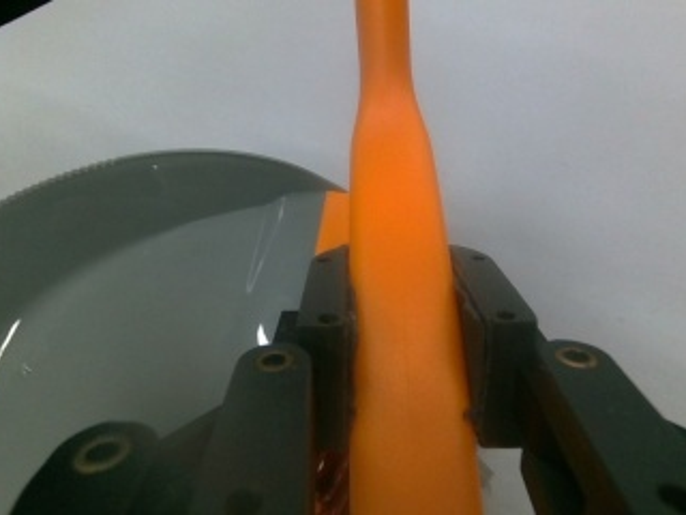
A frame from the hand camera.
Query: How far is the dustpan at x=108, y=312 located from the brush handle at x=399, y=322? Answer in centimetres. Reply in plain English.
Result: The direct distance between the dustpan at x=108, y=312 and the brush handle at x=399, y=322 works out to 13.9 cm.
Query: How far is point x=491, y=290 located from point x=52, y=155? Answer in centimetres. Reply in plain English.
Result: The direct distance between point x=491, y=290 and point x=52, y=155 works out to 25.5 cm.
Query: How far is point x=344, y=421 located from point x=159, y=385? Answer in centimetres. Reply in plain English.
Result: The direct distance between point x=344, y=421 and point x=159, y=385 works out to 10.9 cm.
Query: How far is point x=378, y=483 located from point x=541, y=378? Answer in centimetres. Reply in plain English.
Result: The direct distance between point x=378, y=483 and point x=541, y=378 works out to 3.0 cm.
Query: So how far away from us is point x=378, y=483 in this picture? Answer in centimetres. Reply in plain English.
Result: Relative to the camera, point x=378, y=483 sits at a depth of 7.3 cm.
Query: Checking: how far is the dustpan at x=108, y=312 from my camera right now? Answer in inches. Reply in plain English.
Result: Measured from the camera, the dustpan at x=108, y=312 is 7.2 in away.
